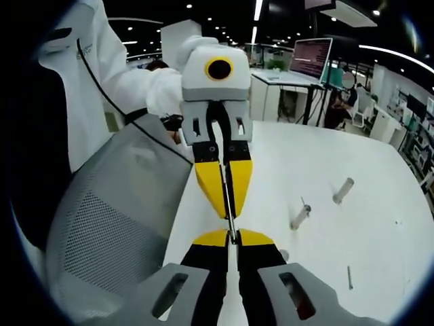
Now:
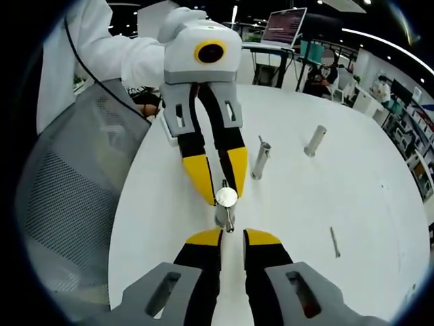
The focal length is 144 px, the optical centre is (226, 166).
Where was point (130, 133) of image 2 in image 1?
[172, 175]
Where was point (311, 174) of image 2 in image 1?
[337, 220]
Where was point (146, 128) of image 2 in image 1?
[188, 170]
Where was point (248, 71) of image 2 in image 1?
[272, 97]
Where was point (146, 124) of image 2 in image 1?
[188, 165]
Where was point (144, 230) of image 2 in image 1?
hidden
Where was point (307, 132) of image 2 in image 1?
[335, 176]
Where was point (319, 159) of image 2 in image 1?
[345, 206]
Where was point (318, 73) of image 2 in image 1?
[338, 96]
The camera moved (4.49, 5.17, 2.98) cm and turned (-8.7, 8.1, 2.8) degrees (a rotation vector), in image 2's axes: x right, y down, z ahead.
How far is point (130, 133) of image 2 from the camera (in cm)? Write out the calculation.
Same point in image 1: (172, 175)
Lens distortion: too large to triangulate
Depth by eye ~ 25.0 cm
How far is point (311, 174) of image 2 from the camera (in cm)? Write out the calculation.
Same point in image 1: (337, 220)
Lens distortion: too large to triangulate
Depth by eye ~ 22.7 cm
